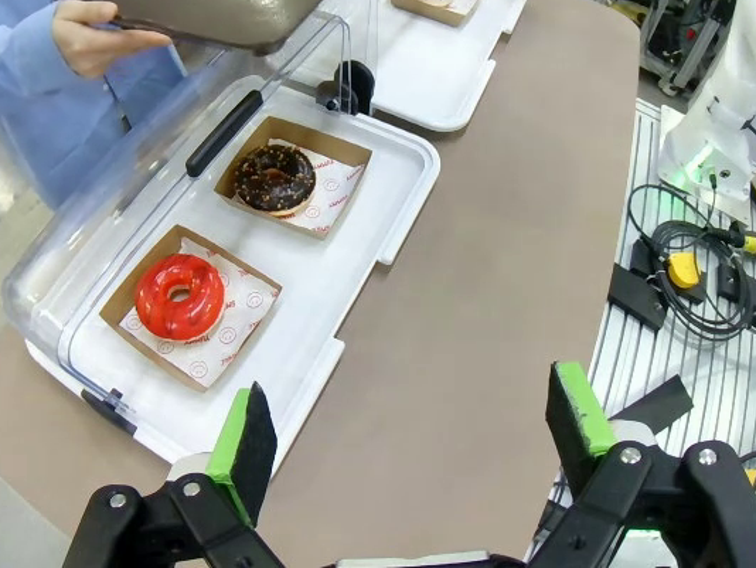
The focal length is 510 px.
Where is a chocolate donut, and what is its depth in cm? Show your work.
Pixel: (276, 177)
Endpoints: (235, 180), (315, 180)
Span in the image = 315 - 235 = 80 px
True span ≈ 9.0 cm
Depth = focal length × true span / span in the image = 510 × 9.0 / 80 = 57.4 cm
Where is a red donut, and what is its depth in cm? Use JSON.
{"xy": [173, 319], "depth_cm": 46.5}
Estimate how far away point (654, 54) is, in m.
2.126
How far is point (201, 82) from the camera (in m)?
0.429
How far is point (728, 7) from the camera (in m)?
1.695
